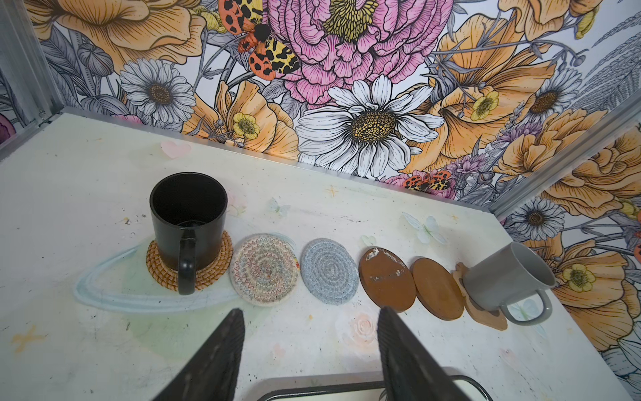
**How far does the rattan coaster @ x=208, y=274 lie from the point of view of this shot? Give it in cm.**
30.8 centimeters

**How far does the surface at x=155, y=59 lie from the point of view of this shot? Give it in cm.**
40.5 centimeters

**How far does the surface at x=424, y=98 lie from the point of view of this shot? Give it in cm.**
49.1 centimeters

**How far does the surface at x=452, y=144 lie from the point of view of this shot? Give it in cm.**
58.3 centimeters

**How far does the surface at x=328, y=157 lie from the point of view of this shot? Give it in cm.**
58.0 centimeters

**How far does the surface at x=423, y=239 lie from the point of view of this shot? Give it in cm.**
52.5 centimeters

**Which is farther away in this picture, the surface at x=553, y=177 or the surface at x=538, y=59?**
the surface at x=553, y=177

